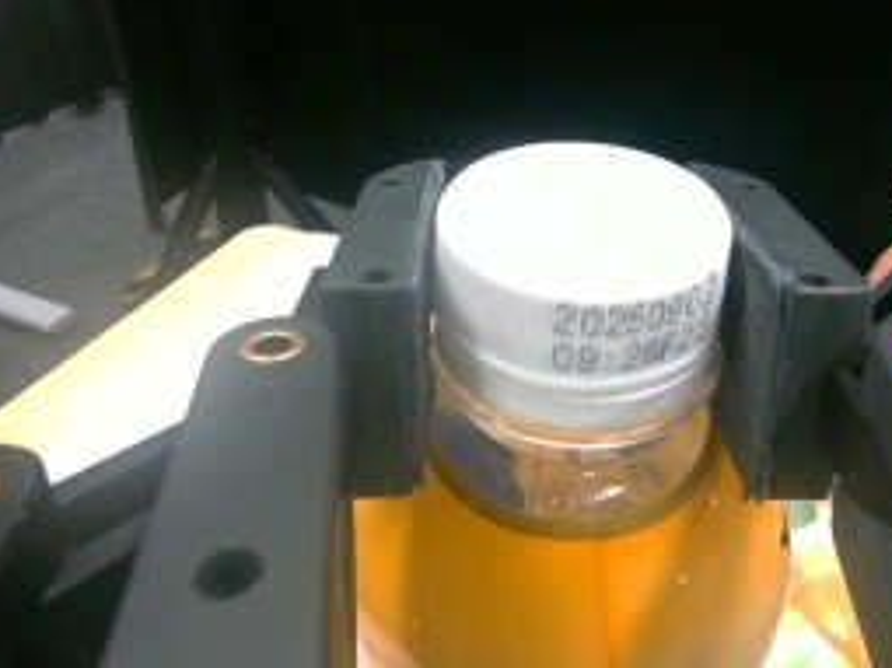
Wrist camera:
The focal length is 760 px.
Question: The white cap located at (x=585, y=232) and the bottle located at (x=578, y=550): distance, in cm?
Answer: 3.7

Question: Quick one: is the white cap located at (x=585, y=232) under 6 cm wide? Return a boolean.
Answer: true

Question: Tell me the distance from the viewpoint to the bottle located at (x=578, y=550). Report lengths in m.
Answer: 0.088

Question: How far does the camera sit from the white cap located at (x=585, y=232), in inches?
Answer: 3.4

